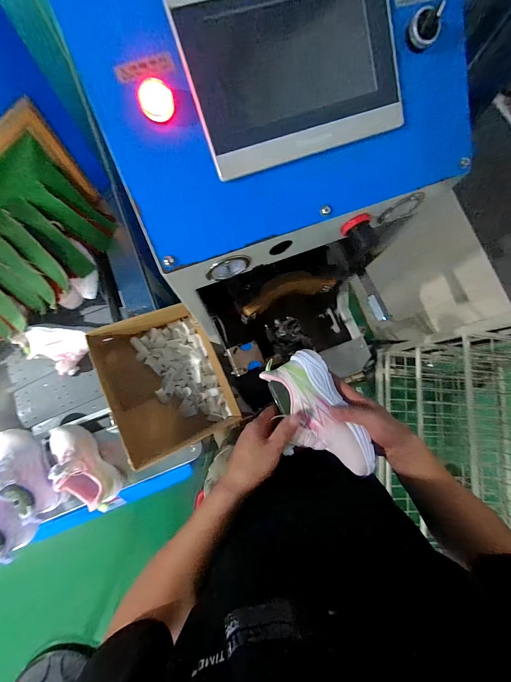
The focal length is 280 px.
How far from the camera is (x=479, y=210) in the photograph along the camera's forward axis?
76.3cm

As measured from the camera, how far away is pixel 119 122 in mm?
243

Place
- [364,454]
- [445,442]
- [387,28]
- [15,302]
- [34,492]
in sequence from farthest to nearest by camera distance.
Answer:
[445,442] > [15,302] > [34,492] > [364,454] > [387,28]

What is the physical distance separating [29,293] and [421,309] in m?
1.294

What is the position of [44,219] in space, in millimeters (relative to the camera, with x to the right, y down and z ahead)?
(-501, -288, 656)

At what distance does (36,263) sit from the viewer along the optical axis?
0.661 metres

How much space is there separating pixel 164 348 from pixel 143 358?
0.059 metres

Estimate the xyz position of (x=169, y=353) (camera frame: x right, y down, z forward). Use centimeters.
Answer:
(-22.9, 3.3, 73.3)

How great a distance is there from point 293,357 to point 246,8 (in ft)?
1.322

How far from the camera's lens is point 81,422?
70.2cm

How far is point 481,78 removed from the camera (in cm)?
64.9

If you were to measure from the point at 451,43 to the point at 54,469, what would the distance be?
34.71 inches

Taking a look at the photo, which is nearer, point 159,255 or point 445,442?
point 159,255

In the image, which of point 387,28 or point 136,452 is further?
point 136,452

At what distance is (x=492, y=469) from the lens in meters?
1.010

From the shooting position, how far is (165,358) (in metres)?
0.729

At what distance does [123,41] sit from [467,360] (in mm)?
988

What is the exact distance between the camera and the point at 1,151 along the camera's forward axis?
1.850ft

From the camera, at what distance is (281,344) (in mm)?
636

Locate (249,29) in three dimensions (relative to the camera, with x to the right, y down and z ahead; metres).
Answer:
(-0.006, -0.284, 0.251)

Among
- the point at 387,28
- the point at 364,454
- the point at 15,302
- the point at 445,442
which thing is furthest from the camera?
the point at 445,442

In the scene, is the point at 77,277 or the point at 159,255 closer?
the point at 159,255

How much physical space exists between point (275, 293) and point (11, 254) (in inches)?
24.26
